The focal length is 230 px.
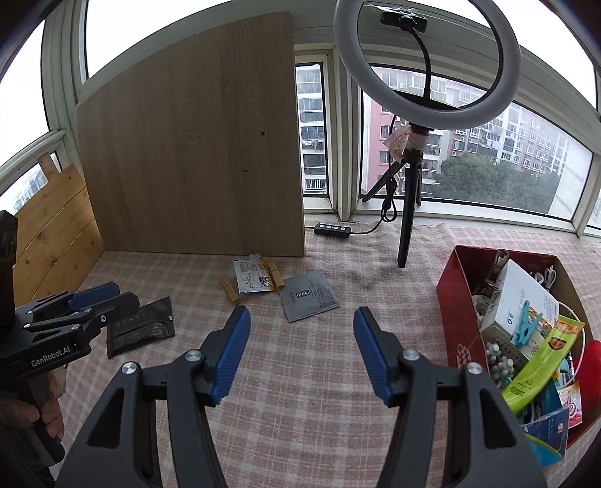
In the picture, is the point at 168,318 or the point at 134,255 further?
the point at 134,255

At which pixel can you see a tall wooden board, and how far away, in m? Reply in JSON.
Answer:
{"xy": [195, 150], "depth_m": 0.319}

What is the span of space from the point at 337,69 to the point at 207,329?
1.432 ft

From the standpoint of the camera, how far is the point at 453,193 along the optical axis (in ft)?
1.475

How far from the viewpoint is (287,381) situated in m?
0.238

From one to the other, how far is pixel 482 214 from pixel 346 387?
1.639 ft

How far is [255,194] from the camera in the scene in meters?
0.346

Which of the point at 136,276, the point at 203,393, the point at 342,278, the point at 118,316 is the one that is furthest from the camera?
the point at 136,276

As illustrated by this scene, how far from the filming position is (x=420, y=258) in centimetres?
36.6

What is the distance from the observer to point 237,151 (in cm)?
31.4

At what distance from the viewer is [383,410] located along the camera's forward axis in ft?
0.649

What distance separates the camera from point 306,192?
0.500 metres

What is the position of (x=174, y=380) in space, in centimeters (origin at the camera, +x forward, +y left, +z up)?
(6.1, 4.3, -4.4)

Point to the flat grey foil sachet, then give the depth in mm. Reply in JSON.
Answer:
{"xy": [309, 295], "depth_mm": 326}

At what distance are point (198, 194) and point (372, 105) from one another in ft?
1.154

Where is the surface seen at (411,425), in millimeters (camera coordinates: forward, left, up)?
(44, -30, -48)

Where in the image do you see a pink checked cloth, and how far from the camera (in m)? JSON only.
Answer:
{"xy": [301, 375], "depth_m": 0.243}

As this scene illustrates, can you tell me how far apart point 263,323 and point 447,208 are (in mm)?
455

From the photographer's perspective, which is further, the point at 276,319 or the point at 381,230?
the point at 381,230

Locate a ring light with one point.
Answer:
[426,56]

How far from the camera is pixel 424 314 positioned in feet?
0.933

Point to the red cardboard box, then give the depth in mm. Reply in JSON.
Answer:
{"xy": [456, 300], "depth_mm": 230}
